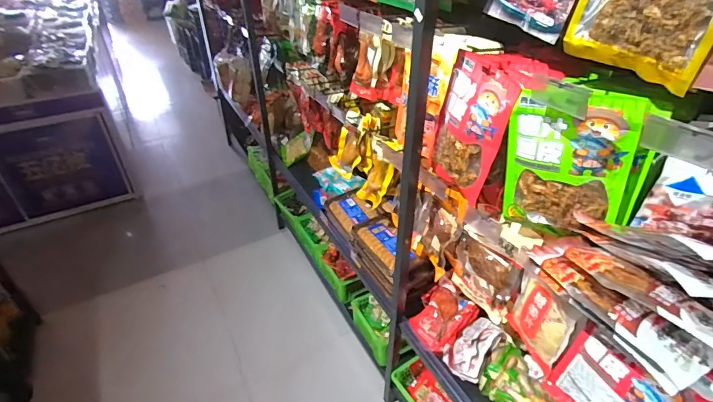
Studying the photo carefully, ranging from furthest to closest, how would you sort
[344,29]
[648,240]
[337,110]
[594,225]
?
[337,110] → [344,29] → [594,225] → [648,240]

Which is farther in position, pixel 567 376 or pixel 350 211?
pixel 350 211

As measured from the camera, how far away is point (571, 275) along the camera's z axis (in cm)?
60.8

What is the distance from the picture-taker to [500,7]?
2.380 feet

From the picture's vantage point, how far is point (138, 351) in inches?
80.81

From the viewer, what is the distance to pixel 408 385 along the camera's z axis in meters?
1.447

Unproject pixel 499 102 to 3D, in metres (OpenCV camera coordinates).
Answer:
(0.256, -0.176, 0.707)

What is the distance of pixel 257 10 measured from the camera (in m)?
1.789

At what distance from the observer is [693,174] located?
60.1 cm

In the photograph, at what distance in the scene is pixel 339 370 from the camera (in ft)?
5.877

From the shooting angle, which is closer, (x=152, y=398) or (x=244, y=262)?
(x=152, y=398)

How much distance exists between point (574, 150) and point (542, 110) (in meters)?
0.084

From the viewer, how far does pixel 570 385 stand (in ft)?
2.545

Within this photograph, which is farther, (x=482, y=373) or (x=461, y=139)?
(x=482, y=373)

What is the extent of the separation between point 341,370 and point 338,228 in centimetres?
70.6

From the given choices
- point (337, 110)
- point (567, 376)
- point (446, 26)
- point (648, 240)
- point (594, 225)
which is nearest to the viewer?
point (648, 240)

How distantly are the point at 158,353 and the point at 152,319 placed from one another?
0.218 meters

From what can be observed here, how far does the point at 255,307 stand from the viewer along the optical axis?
7.002 feet

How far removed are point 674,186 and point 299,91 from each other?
1.301 m

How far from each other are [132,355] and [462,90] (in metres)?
2.136

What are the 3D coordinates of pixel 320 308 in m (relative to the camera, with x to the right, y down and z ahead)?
(-0.185, 0.554, 2.043)

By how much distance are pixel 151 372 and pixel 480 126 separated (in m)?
1.993

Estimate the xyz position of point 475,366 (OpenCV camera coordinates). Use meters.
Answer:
(0.322, 0.447, 1.070)
